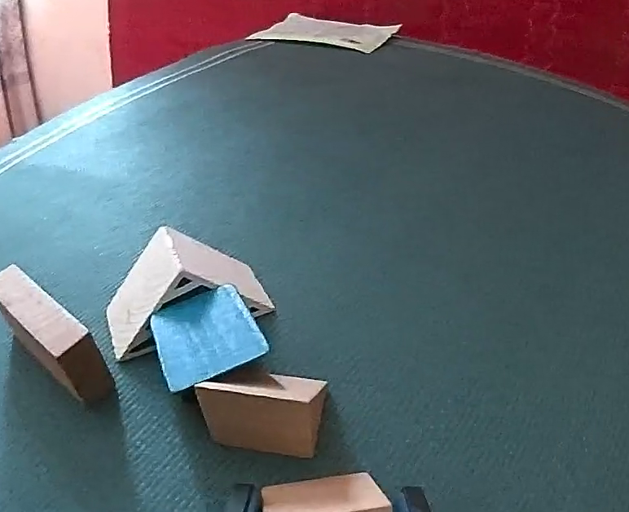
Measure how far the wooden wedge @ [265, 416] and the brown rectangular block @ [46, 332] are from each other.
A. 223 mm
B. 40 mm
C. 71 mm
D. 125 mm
C.
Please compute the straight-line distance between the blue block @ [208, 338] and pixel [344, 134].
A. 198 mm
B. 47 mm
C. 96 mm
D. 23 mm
A.
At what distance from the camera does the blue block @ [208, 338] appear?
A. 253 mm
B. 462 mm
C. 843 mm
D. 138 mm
D.
